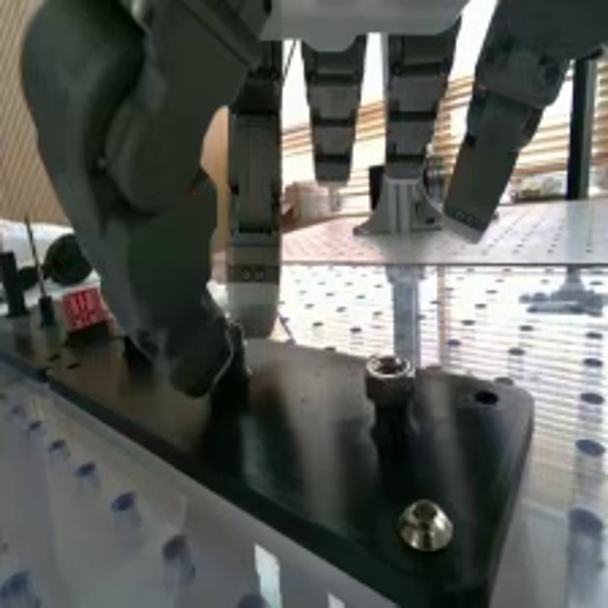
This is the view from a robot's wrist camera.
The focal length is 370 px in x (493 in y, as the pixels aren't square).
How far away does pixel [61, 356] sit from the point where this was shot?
About 198 millimetres.
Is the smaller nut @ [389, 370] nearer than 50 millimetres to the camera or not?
No.
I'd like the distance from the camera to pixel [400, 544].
About 72 millimetres.
